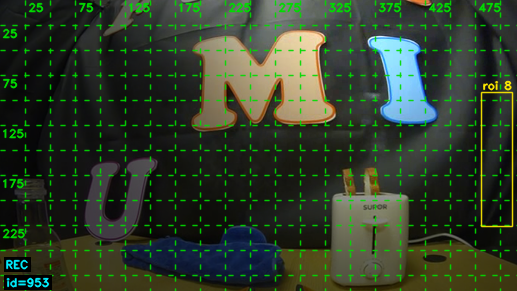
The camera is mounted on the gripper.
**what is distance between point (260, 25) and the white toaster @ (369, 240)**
Approximately 74.7 centimetres.

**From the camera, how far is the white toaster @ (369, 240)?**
32.1 centimetres from the camera.

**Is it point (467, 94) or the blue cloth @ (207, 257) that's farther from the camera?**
Farther: point (467, 94)

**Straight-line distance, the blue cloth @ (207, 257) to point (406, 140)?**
The distance is about 60.6 centimetres.

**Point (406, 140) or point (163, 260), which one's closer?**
Point (163, 260), it seems.

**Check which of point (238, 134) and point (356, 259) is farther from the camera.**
That's point (238, 134).

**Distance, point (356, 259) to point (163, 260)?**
About 36.7 centimetres apart.

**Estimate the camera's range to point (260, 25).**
I'd say 70.9 centimetres.

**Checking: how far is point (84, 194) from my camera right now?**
The depth is 77.3 centimetres.

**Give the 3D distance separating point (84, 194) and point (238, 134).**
Close to 68.6 centimetres.

